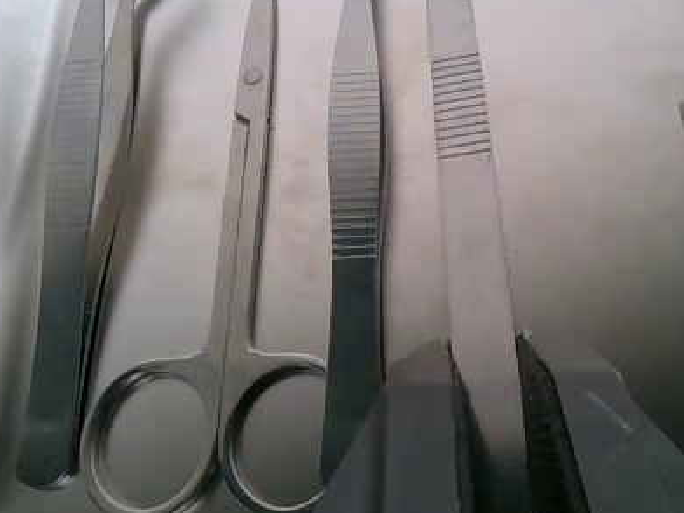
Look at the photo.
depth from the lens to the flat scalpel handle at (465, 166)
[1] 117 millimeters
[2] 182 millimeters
[1] 117 millimeters
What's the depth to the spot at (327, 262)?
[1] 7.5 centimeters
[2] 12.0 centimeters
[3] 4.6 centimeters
[2] 12.0 centimeters
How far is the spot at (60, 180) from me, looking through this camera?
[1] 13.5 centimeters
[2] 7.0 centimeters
[1] 13.5 centimeters
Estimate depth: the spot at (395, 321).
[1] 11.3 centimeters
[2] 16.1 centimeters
[1] 11.3 centimeters
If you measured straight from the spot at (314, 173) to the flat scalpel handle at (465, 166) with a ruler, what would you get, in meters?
0.028 meters.
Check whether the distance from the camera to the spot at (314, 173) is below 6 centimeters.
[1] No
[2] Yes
[1] No
